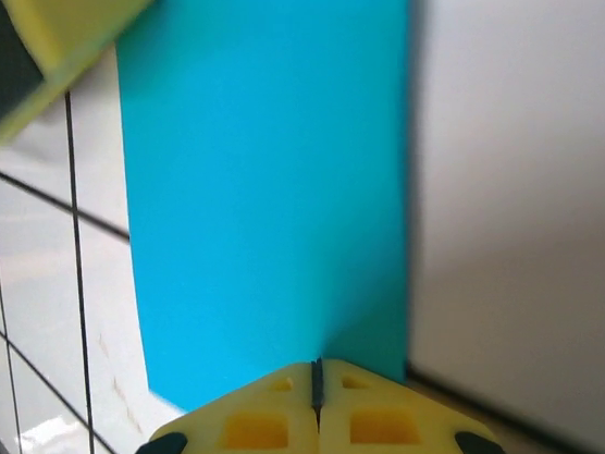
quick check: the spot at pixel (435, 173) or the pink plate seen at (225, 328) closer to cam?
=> I can't answer that: there isn't a pink plate in the photo.
how far the spot at pixel (42, 39) from the spot at pixel (109, 32)
=> Roughly 1.6 cm
Where in the image can you see the sheet?
=> (267, 181)
